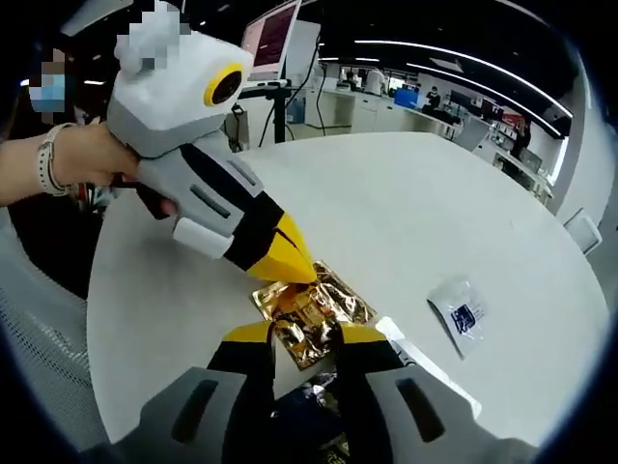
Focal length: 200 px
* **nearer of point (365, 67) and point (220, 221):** Point (220, 221)
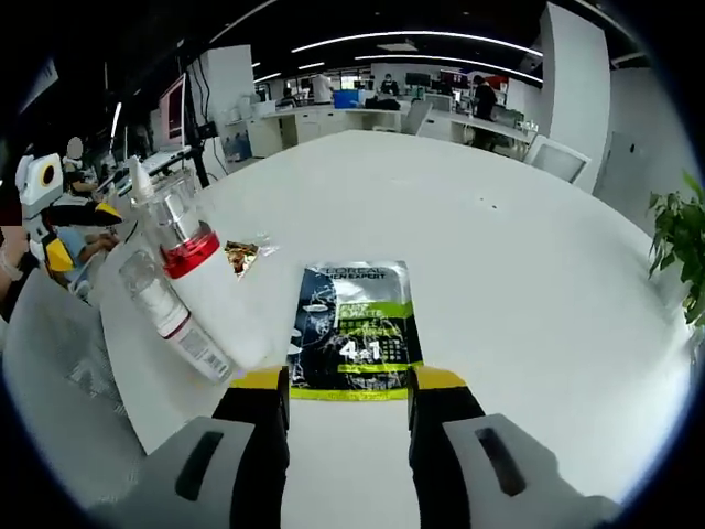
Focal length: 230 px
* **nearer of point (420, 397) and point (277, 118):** Point (420, 397)
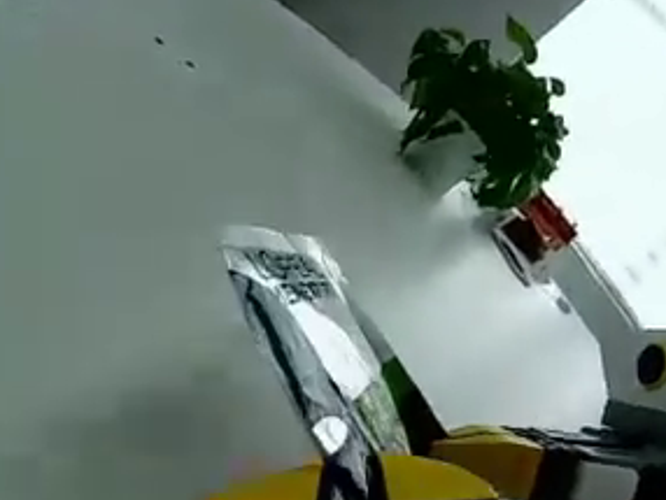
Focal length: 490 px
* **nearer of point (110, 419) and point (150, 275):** Point (110, 419)
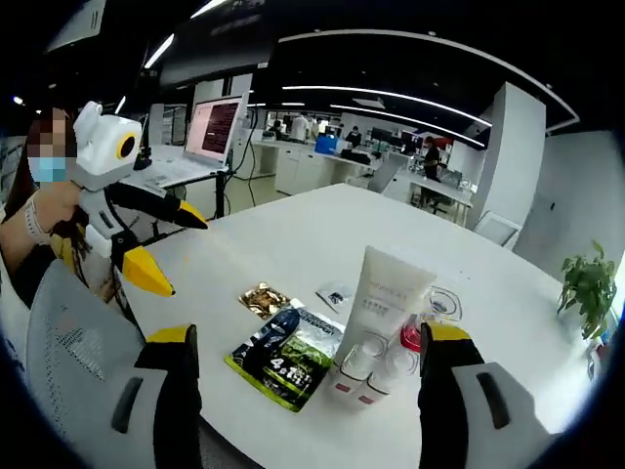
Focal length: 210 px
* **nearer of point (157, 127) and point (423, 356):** Point (423, 356)
